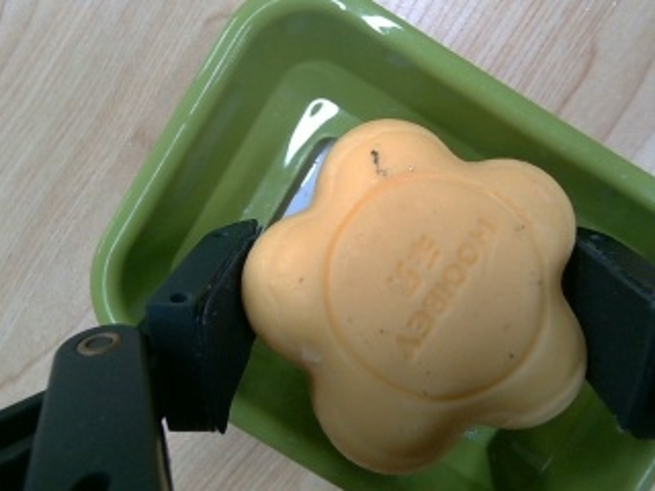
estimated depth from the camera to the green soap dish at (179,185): 10 cm
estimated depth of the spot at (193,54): 13 cm
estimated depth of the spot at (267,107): 11 cm
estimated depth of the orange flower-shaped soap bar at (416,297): 7 cm
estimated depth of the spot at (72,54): 13 cm
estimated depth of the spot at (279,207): 12 cm
